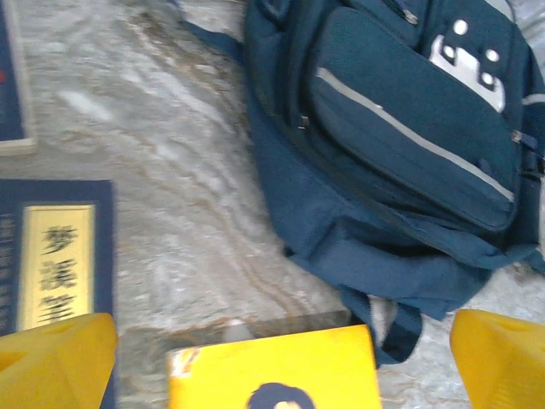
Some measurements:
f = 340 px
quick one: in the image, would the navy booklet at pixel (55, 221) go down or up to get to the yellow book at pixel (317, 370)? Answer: down
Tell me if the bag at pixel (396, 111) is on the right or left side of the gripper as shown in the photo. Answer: right
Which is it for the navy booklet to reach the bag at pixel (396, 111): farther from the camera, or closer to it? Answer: farther
